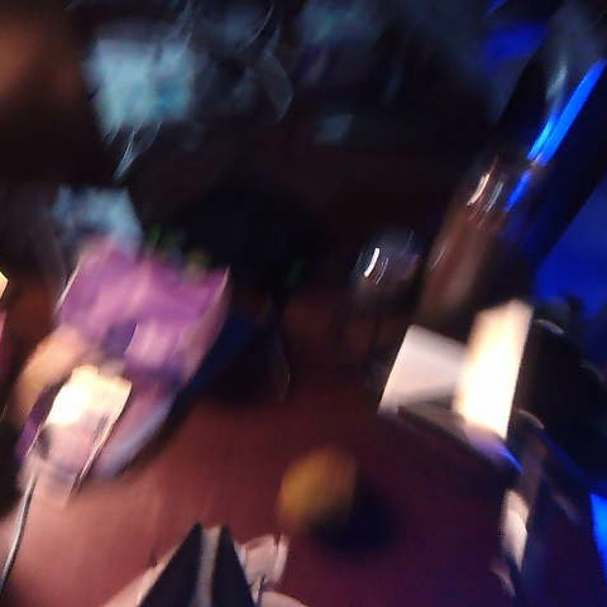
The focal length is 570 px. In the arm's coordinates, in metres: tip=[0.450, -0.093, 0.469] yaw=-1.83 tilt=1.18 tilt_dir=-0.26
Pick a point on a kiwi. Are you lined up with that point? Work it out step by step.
Kiwi: pixel (316, 488)
Going straight down, the gripper lands: below the picture
Gap right in the picture ≈ 0.058 m
Gap up in the picture ≈ 0.166 m
Picture right, in the arm's axes = (cos(yaw), sin(yaw)) = (cos(-1.83), sin(-1.83)) = (-0.256, -0.967)
Picture up, in the arm's axes = (-sin(yaw), cos(yaw)) = (0.967, -0.256)
Move = gap right × picture right + gap up × picture up = 0.058 × (-0.256, -0.967) + 0.166 × (0.967, -0.256) = (0.146, -0.099) m
New position = tip + move = (0.450, -0.093) + (0.146, -0.099) = (0.596, -0.192) m
Distance to move = √(0.146² + (-0.099)²) = 0.176 m
Lined up (within 0.02 m)? 0.176 ≥ 0.02, so no
